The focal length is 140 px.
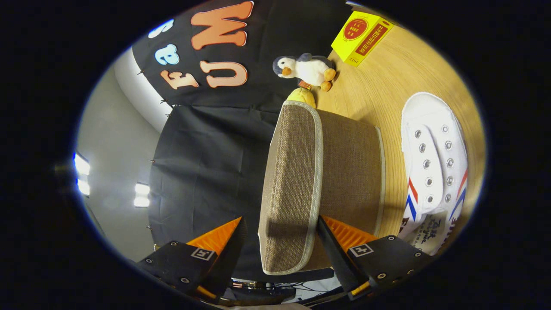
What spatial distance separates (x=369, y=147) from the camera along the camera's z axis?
0.605 ft

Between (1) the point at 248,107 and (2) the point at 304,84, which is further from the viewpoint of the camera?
(1) the point at 248,107

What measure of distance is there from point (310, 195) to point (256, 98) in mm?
1026

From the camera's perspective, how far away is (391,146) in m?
0.172

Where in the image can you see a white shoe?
[434,168]

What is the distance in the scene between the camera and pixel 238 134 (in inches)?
40.98

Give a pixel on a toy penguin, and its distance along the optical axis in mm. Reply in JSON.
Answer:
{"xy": [305, 69], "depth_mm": 361}

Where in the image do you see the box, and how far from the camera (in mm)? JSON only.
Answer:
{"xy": [351, 172], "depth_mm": 167}

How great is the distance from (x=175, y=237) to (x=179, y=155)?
828mm

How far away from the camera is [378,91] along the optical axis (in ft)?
0.644

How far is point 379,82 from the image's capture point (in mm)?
185

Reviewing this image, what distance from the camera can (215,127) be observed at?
103.1cm

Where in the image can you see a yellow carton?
(361, 36)

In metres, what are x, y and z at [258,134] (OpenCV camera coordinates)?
(-0.172, -0.230, 1.064)

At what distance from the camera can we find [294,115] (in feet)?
0.478

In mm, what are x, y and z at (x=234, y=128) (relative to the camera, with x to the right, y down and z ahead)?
(-362, -292, 1057)

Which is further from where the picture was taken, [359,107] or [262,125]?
[262,125]

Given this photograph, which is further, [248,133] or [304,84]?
[248,133]

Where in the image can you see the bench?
(387,82)

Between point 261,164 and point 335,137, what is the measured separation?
0.867m

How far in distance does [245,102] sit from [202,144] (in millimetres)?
511

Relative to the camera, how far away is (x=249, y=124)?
3.470 feet
